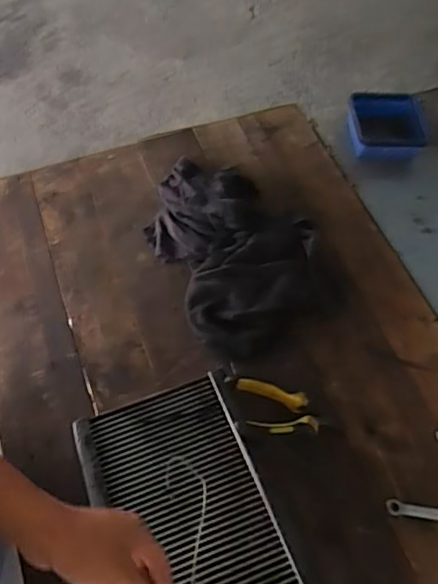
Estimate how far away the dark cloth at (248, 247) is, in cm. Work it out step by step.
Endpoints: (161, 181), (293, 324)
True span: about 28.9 cm
Apparent span = sqrt((293 - 161)^2 + (324 - 181)^2) = 195 px
Focal length: about 570 px
Depth = focal length * true span / apparent span = 570 * 28.9 / 195 = 84.5 cm
